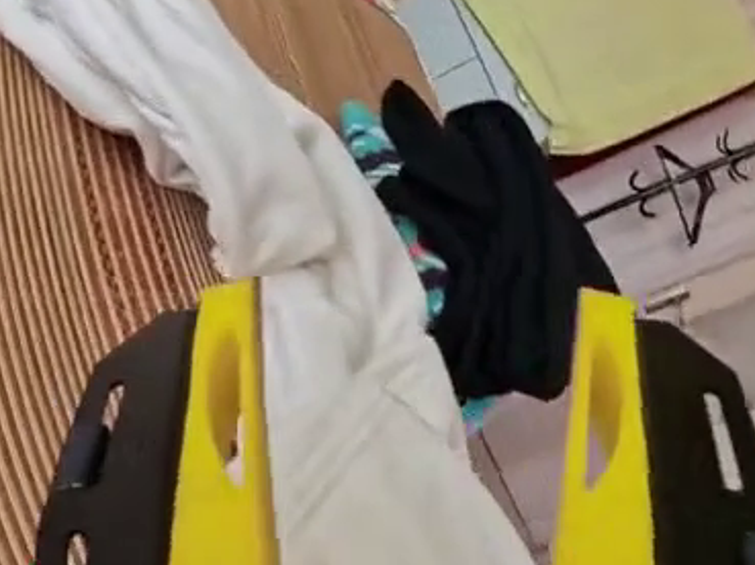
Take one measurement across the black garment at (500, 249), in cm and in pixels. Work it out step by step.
Physical size ≈ 41.4 cm
Endpoints: (448, 117), (559, 395)
Apparent size = √((559 − 448)² + (395 − 117)²) = 299 px
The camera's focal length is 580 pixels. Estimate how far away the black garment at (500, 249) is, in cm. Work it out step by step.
Depth = focal length × physical size ÷ apparent size = 580 × 41.4 ÷ 299 = 80.3 cm
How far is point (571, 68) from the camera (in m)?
2.13
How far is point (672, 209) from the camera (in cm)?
227.9
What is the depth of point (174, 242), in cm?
44.0
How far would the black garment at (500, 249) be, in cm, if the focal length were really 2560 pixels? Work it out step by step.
Depth = focal length × physical size ÷ apparent size = 2560 × 41.4 ÷ 299 = 354.5 cm
